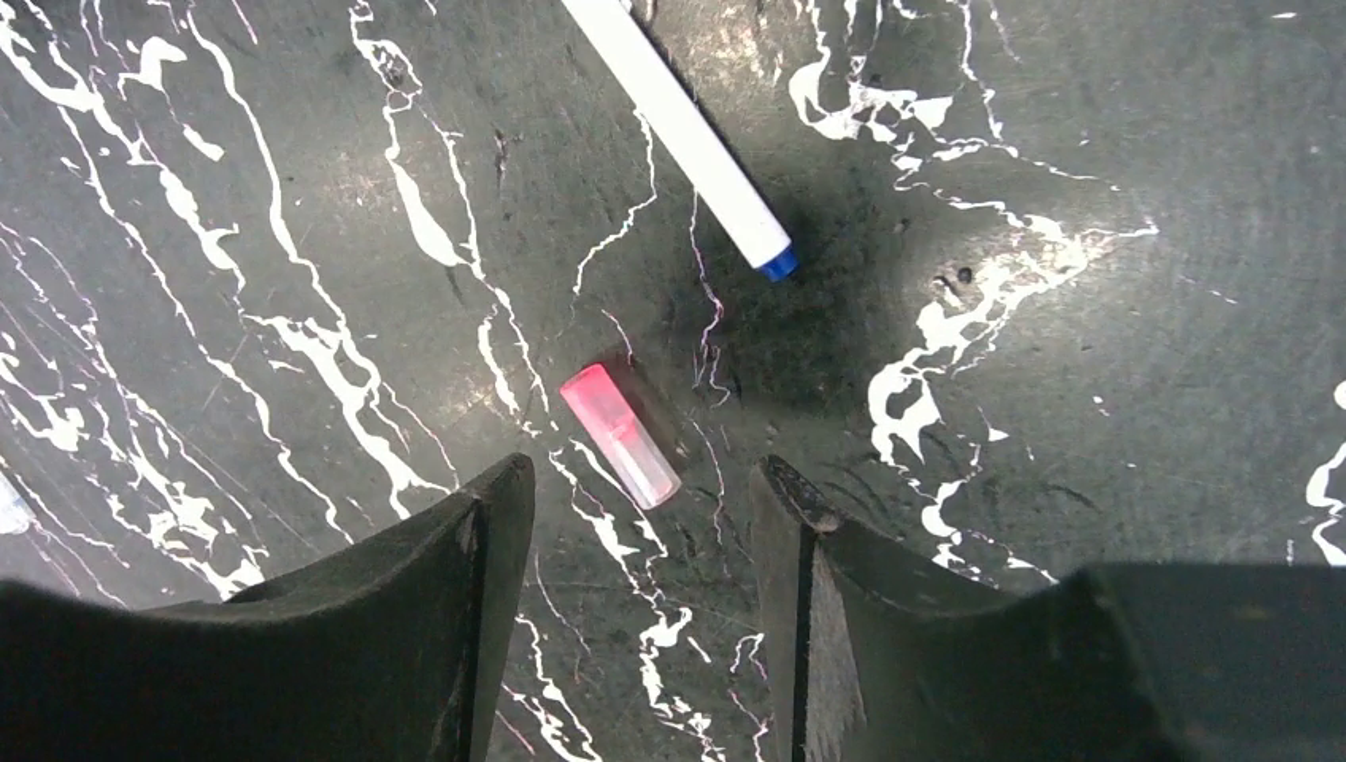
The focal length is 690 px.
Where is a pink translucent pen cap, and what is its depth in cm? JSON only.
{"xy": [596, 400], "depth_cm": 17.6}
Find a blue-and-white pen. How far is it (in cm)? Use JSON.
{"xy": [619, 40], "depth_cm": 13.7}
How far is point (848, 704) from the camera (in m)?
0.07
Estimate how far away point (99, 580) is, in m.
0.28
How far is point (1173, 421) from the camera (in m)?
0.15
